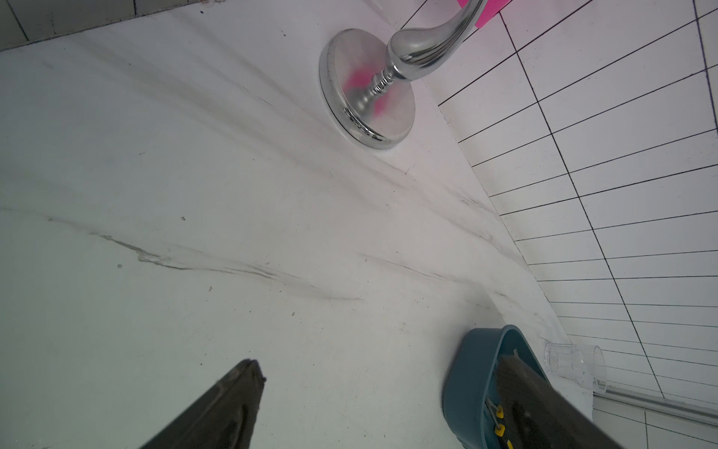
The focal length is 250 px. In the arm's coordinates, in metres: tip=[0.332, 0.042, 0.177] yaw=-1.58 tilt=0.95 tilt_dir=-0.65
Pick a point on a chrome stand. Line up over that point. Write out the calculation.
Chrome stand: pixel (367, 70)
Where the gripper would land: (246, 324)
Gap right in the picture ~ 0.112 m
Gap up in the picture ~ 0.293 m
Picture right, in the arm's axes = (cos(yaw), sin(yaw)) = (cos(-1.58), sin(-1.58)) = (-0.009, -1.000)
Picture up, in the arm's axes = (-sin(yaw), cos(yaw)) = (1.000, -0.009)
Move = gap right * picture right + gap up * picture up = 0.112 * (-0.009, -1.000) + 0.293 * (1.000, -0.009) = (0.292, -0.115) m
Target = tip + move = (0.332, 0.042) + (0.292, -0.115) = (0.624, -0.073) m
Length of the move = sqrt(0.292**2 + (-0.115)**2) = 0.314 m
Already lined up (within 0.02 m)? 0.314 >= 0.02, so no
